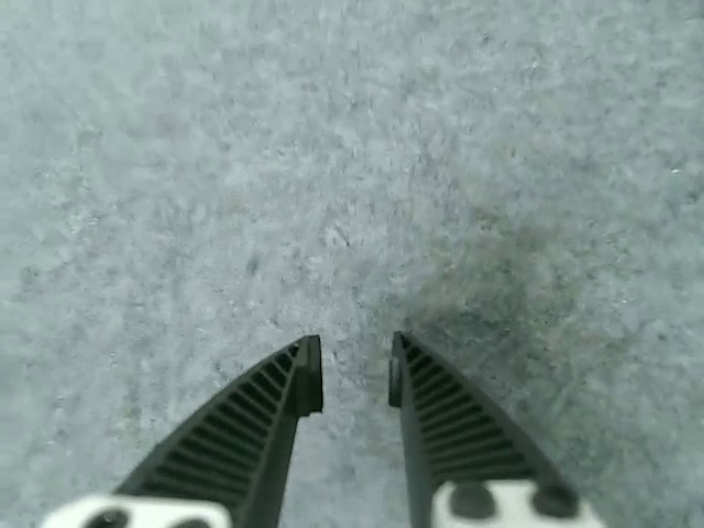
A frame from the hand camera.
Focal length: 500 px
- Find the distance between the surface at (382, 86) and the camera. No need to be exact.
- about 26 centimeters
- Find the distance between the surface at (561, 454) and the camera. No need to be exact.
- about 19 centimeters
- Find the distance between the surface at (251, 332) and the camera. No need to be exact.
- about 22 centimeters
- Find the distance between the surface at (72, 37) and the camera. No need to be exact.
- about 30 centimeters
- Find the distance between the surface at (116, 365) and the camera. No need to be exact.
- about 22 centimeters
